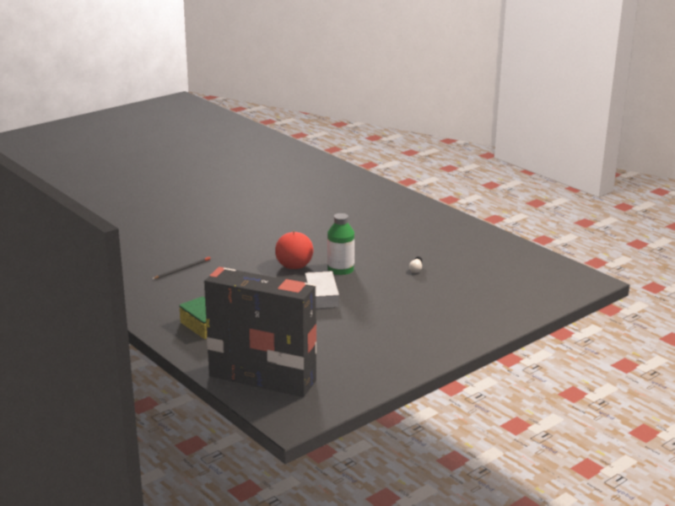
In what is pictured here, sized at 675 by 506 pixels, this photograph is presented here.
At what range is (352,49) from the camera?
192.43 inches

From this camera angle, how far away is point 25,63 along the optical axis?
10.114 ft

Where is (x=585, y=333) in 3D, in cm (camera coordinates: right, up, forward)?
(75.1, -24.4, 329.2)

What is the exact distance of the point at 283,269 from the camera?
2340 millimetres

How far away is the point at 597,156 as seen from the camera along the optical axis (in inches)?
164.68

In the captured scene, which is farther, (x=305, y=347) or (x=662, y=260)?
(x=662, y=260)

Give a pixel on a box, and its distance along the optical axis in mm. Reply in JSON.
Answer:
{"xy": [261, 331], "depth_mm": 1870}

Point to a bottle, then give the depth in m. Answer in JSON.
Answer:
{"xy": [341, 246], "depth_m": 2.288}

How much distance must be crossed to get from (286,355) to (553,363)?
1461 mm

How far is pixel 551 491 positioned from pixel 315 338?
99.8 cm

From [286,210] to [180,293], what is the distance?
1.541ft

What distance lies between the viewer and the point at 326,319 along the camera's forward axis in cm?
214.6

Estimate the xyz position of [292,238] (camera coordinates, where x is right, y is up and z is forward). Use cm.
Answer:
(-9.6, 3.1, 230.7)

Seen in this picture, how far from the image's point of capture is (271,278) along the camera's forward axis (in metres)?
1.88

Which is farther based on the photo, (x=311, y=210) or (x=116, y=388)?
(x=311, y=210)

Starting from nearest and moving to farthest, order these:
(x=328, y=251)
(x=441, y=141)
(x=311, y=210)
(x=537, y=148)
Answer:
(x=328, y=251) < (x=311, y=210) < (x=537, y=148) < (x=441, y=141)

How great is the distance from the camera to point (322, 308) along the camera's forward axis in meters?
2.19

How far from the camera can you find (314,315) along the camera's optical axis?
6.157 ft

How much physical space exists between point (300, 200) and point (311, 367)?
840 mm
